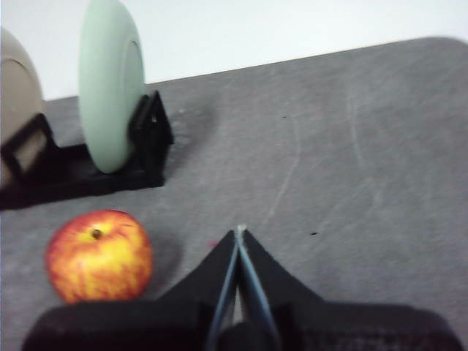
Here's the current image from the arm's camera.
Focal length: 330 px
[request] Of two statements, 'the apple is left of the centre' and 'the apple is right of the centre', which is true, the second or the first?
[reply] The first.
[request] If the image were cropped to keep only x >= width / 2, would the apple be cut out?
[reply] Yes.
